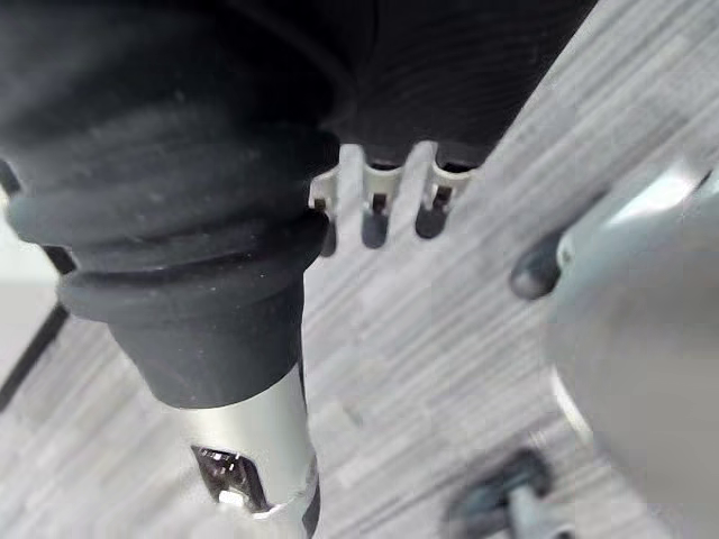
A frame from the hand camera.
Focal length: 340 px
The camera is separated from point (526, 286) by 47.4 cm.
Point (608, 186) has a depth from the camera of 43.9 cm.
The estimated depth of point (584, 129) from the camera is 44.6 cm.
